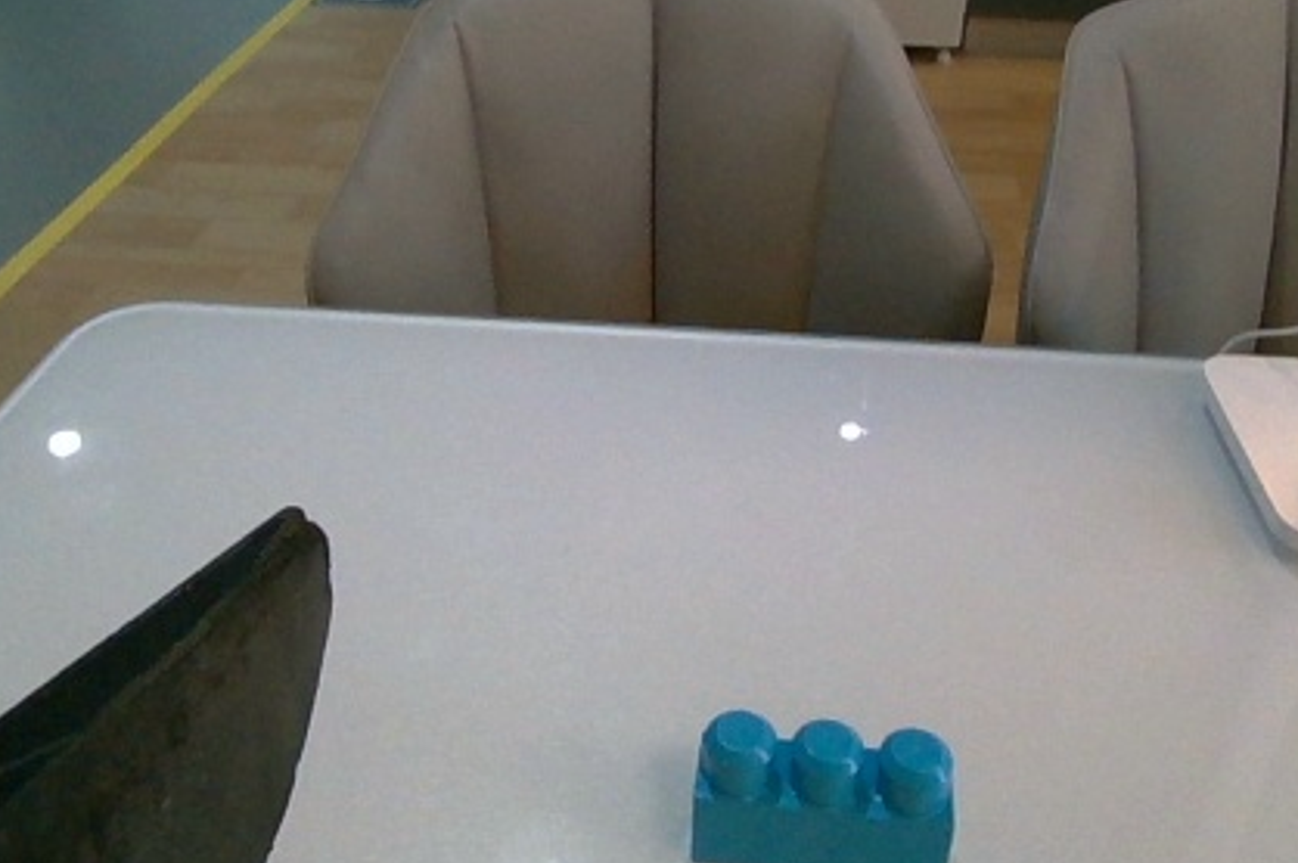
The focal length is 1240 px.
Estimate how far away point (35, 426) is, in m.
0.716
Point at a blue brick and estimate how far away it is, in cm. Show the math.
Pixel: (812, 805)
Edges: (698, 784), (951, 812)
Size in pixels = sqrt((951 - 698)^2 + (812 - 784)^2) = 255 px
Real size: about 9.2 cm
Depth = focal length * real size / size in pixels = 1240 * 9.2 / 255 = 44.7 cm
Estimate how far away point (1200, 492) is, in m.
0.685
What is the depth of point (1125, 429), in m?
0.734
